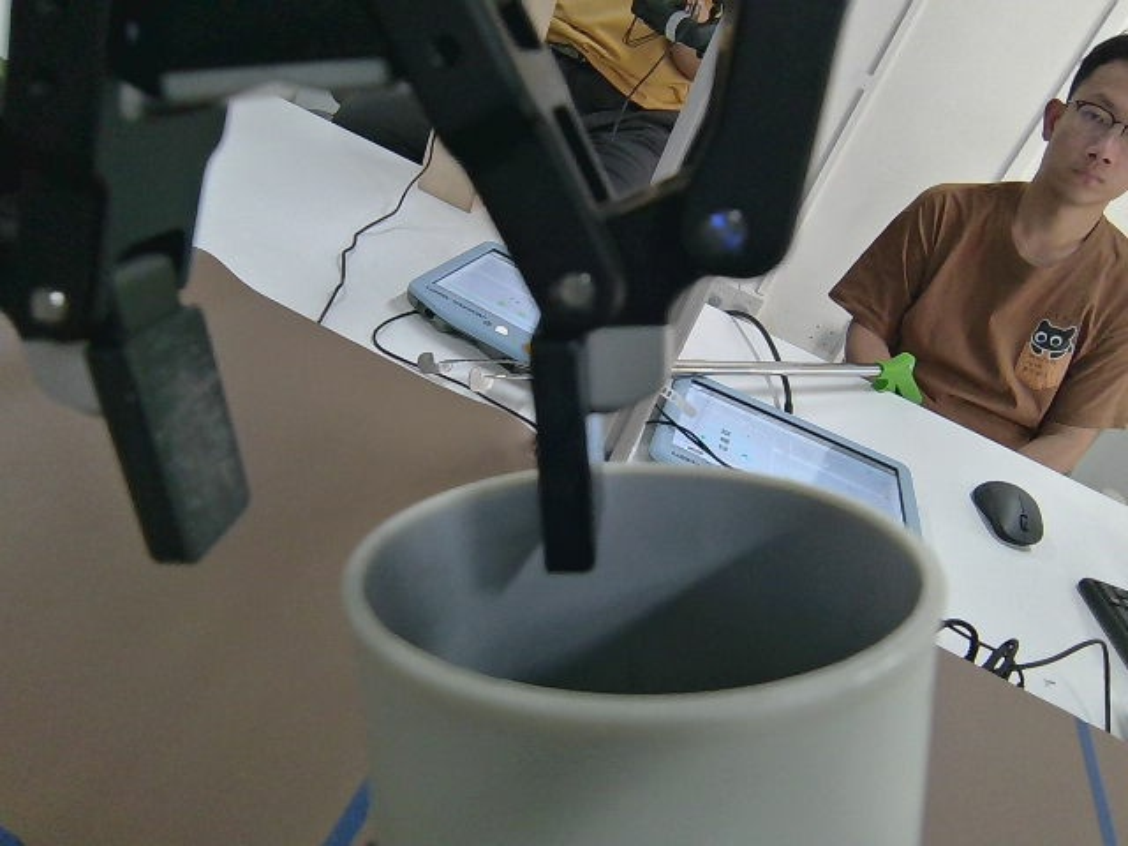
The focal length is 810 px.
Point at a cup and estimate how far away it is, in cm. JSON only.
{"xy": [707, 635], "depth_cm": 15.4}
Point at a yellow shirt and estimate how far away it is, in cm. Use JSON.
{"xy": [617, 48], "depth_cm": 144.9}
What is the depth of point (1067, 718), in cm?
57.7
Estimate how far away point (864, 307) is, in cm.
152.4
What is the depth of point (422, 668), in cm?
9.7
